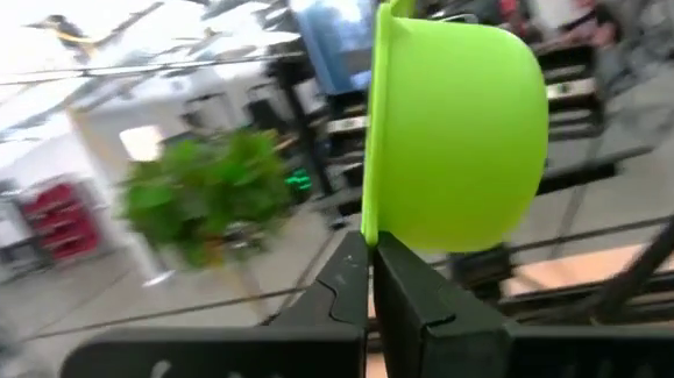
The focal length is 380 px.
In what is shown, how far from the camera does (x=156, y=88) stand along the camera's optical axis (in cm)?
457.4

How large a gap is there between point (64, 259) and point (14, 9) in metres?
2.946

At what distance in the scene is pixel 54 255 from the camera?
185.48 inches

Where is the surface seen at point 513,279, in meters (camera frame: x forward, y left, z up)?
(0.628, -0.296, -0.152)

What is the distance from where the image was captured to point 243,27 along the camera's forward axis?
14.631ft

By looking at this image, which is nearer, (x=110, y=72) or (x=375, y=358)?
(x=375, y=358)

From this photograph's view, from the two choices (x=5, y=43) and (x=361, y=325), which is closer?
(x=361, y=325)

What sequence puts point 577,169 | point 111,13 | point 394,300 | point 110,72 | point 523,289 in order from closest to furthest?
1. point 394,300
2. point 523,289
3. point 577,169
4. point 111,13
5. point 110,72

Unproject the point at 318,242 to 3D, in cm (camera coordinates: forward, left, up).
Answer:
(364.3, 18.0, -51.5)

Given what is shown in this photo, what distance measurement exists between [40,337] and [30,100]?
8.623 feet

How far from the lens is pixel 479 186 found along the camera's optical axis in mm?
109

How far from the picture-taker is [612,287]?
48.3 cm

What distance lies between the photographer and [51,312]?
13.825ft

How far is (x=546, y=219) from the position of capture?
2.340 m

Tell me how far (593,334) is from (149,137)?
5.245 m

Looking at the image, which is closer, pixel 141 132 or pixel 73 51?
pixel 73 51

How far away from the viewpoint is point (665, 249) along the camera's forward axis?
0.447 m

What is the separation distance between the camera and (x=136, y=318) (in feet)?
11.676

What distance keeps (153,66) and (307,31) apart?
430.8 cm

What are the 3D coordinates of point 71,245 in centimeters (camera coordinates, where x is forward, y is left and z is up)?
(473.3, 336.2, -72.2)

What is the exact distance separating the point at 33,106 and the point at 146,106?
3.963ft

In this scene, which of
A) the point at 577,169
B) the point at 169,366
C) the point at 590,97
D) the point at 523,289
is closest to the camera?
the point at 169,366

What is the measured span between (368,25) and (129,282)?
15.489 feet
